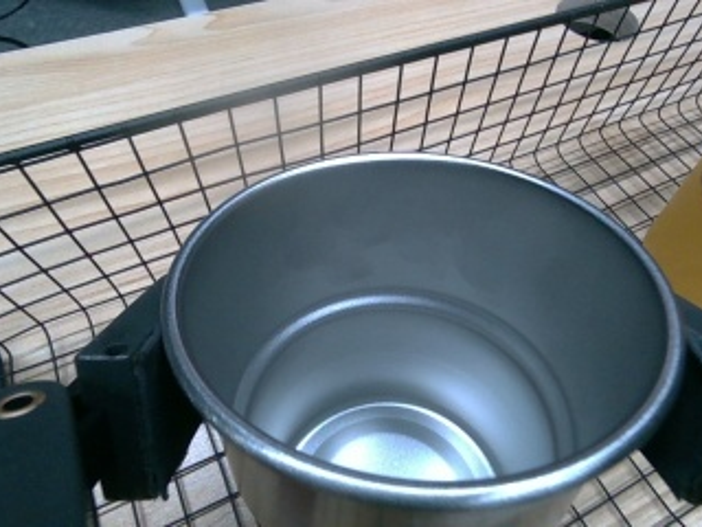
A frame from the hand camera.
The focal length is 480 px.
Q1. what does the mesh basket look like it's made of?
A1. it looks like it's made of thin black metal wire.

Q2. The steel cup at pixel x=424, y=352 further away than the surface at x=540, y=194? Write 1 for yes and 0 for no.
A2. 1

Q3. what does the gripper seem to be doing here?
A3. gripping a cup over a wire basket

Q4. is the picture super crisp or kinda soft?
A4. it's a bit soft and grainy, though you can still make things out fine.

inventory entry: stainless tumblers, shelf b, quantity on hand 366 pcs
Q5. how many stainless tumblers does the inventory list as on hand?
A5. the inventory lists 366 pcs on hand.

